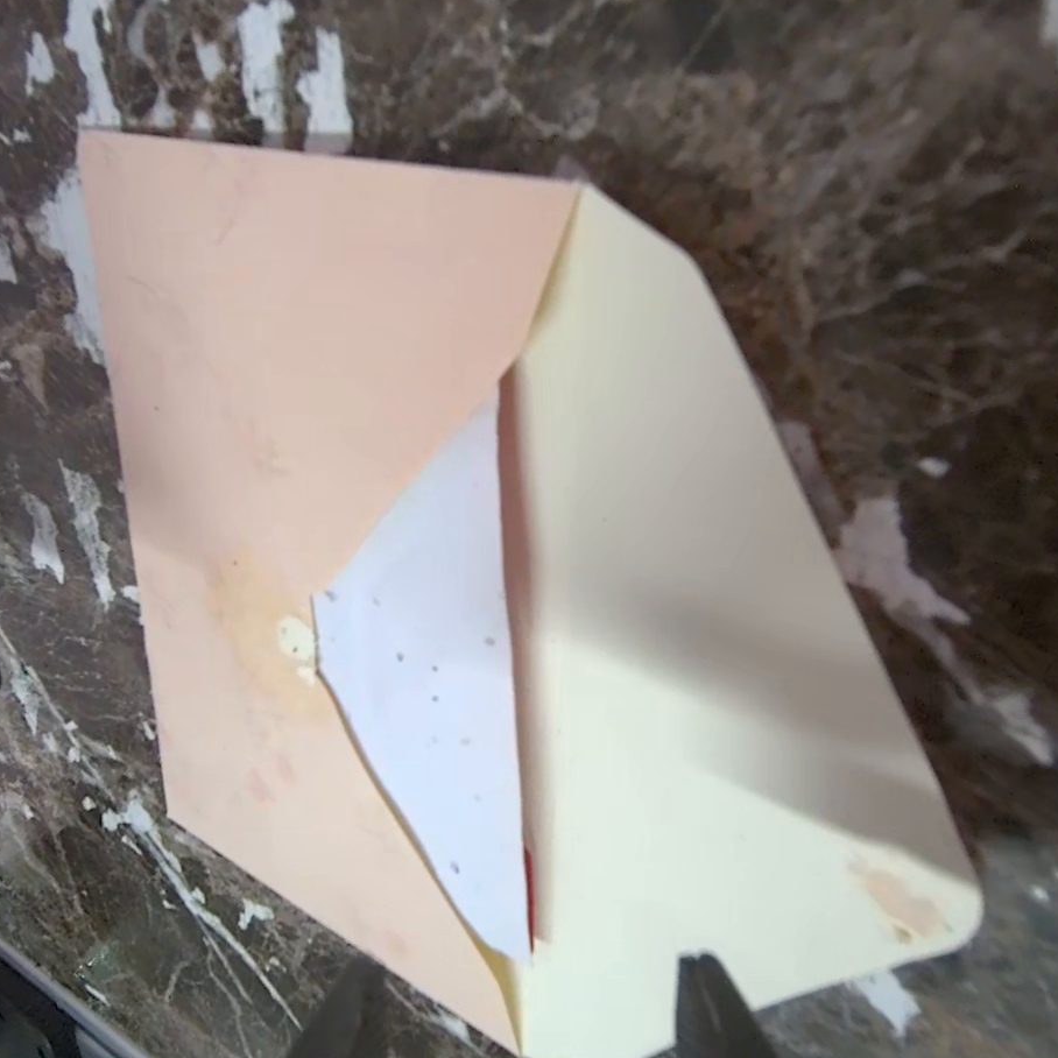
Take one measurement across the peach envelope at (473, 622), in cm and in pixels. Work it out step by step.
True size ≈ 16.2 cm
Endpoints: (257, 151), (668, 1046)
Apparent size = √((668 − 257)² + (1046 − 151)²) = 985 px
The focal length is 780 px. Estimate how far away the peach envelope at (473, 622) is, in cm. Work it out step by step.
Distance = focal length × true size ÷ apparent size = 780 × 16.2 ÷ 985 = 12.8 cm
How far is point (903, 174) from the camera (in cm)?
8.5
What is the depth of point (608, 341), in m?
0.11
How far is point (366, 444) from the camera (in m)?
0.13
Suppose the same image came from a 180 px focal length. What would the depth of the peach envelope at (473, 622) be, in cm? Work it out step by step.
Distance = focal length × true size ÷ apparent size = 180 × 16.2 ÷ 985 = 3.0 cm
